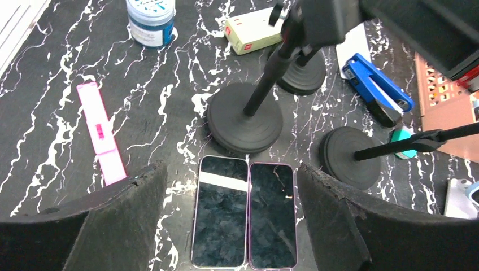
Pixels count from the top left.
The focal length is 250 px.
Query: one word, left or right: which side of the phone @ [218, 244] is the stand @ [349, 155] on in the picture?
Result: Right
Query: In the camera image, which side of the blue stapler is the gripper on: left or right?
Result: Left
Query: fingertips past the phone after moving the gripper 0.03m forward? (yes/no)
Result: Yes
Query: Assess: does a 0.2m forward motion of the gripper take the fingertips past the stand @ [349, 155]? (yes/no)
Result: Yes
